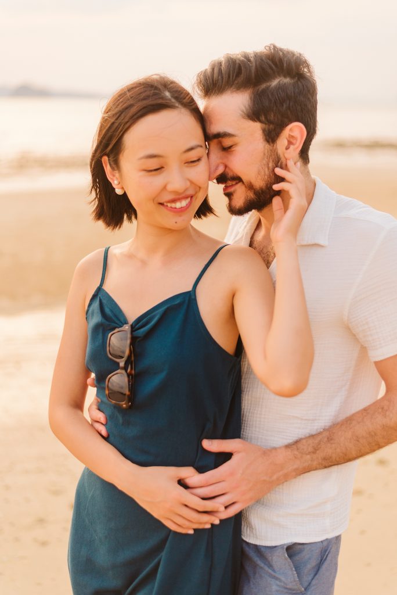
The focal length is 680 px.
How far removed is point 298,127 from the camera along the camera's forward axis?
2408 mm

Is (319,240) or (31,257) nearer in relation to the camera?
(319,240)

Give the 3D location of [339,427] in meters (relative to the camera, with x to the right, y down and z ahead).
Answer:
(0.46, 0.43, 2.23)

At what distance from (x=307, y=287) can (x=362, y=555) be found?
245 cm

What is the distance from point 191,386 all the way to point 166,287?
0.34 meters

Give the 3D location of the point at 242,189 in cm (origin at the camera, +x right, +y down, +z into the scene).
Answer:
(16, -39, 243)

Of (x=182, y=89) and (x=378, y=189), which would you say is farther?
(x=378, y=189)

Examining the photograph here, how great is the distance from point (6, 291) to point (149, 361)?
882 cm

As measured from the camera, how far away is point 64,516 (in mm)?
4418

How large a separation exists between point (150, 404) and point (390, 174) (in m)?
22.8

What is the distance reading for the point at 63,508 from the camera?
14.7 feet

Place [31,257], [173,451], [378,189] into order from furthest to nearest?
[378,189] → [31,257] → [173,451]

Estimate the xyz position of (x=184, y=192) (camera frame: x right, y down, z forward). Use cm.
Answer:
(-4, -33, 216)

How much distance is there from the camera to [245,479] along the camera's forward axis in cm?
212

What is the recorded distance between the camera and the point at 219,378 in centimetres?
207

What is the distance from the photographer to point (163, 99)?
7.02 ft

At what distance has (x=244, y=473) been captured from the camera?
83.7 inches

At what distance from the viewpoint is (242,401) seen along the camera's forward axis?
7.58ft

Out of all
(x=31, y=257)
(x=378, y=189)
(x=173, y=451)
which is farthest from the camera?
(x=378, y=189)

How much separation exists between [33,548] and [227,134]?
115 inches

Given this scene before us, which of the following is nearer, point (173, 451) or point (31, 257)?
point (173, 451)

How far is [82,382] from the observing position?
2393 millimetres

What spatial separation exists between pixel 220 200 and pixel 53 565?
45.1 feet
